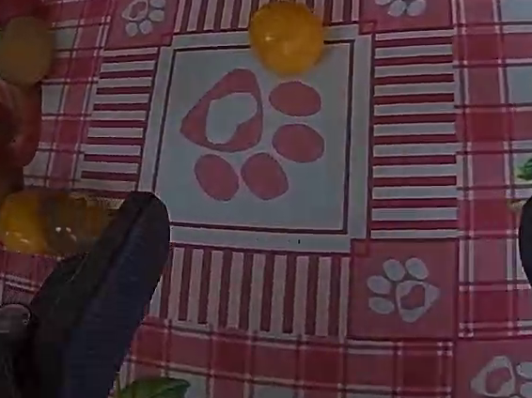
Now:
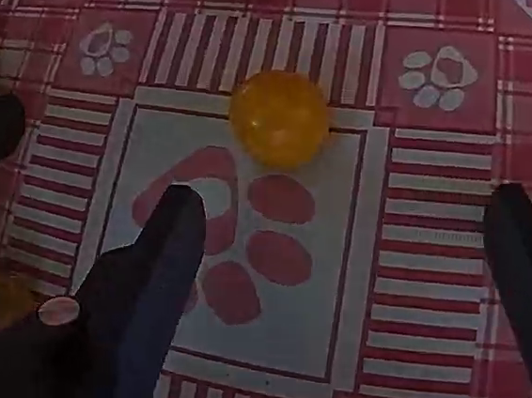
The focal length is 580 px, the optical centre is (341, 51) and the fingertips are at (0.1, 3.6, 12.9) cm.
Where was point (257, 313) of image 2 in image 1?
[285, 187]
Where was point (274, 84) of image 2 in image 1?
[280, 12]
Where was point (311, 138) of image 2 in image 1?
[312, 50]
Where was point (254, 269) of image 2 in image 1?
[280, 155]
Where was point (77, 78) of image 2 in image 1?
[124, 39]
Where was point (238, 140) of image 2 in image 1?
[258, 60]
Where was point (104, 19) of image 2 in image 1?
out of view
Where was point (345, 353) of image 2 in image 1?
[356, 207]
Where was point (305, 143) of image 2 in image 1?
[308, 54]
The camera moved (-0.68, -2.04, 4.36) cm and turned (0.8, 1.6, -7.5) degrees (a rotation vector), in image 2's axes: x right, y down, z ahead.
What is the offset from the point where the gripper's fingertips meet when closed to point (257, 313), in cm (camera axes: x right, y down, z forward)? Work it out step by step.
Same point in image 1: (285, 187)
Lens distortion: too large to triangulate
Estimated depth: about 12.2 cm
Right of the camera: about -1.9 cm
Down from the camera: about 6.0 cm
From the fingertips = (right, down, depth) - fingertips = (-1.9, 6.0, 12.2) - (0.1, 3.6, 12.9) = (-2.0, 2.4, -0.7) cm
Between the fingers? no
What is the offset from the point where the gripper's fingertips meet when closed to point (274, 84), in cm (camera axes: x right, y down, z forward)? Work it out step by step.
Same point in image 1: (280, 12)
Lens distortion: small
Without the rotation = (280, 12) rotated by (-0.8, -1.6, 7.5) degrees = (269, 11)
Shift in y = 11 - 84 = -73 px
Pixels from centre = 11 - 51 = -40 px
Depth = (focal length * move down - pixels from centre * move ahead) / shift = (580 * (-2.04) - (-40) * 4.36) / (-73) = (-1183.2 - (-174.4)) / (-73) = -1008.8 / (-73) = 13.8 cm
Right of the camera = (x - centre x) * depth / focal length = (274 - 341) * 13.8 / 580 = -1.6 cm
Down from the camera = (y - centre y) * depth / focal length = (84 - 51) * 13.8 / 580 = 0.8 cm
From the fingertips = (right, down, depth) - fingertips = (-1.6, 0.8, 13.8) - (0.1, 3.6, 12.9) = (-1.7, -2.8, 0.9) cm
Between the fingers? no
